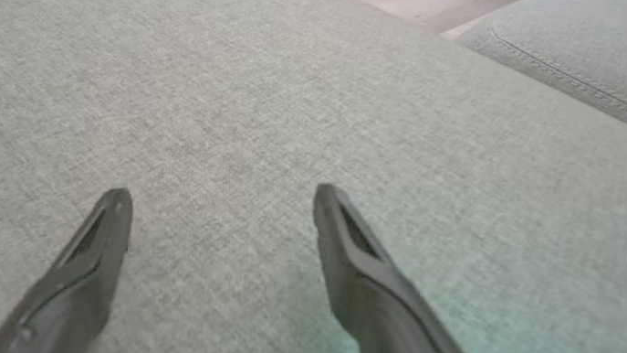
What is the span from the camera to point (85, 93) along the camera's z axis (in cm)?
13.6

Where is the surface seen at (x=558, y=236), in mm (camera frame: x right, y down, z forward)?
(68, 17, 145)

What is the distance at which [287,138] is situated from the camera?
145 millimetres

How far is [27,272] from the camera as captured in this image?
0.288 ft

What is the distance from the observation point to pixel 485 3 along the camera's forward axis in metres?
1.714

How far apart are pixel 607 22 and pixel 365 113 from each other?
0.413 metres

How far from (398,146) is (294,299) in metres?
0.075

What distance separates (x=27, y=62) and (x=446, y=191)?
14.5 centimetres

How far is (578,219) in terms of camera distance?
15.4 centimetres

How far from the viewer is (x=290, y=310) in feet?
0.326

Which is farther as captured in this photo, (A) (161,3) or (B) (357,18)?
(B) (357,18)

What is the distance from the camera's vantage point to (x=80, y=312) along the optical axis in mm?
70

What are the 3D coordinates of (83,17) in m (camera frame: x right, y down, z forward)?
(-0.096, -0.067, 0.174)

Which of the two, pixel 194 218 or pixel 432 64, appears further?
pixel 432 64

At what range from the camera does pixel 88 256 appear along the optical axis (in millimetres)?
77

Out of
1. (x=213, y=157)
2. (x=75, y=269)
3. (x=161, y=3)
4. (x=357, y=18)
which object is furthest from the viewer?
(x=357, y=18)

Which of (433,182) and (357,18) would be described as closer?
(433,182)

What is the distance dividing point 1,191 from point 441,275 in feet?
0.367

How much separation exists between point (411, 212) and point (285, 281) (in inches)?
1.83

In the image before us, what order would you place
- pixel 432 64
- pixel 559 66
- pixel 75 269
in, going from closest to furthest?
1. pixel 75 269
2. pixel 432 64
3. pixel 559 66

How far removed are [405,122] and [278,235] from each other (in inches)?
3.11

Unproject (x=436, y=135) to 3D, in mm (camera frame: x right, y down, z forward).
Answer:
(42, -14, 171)

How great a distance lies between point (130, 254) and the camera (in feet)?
0.320
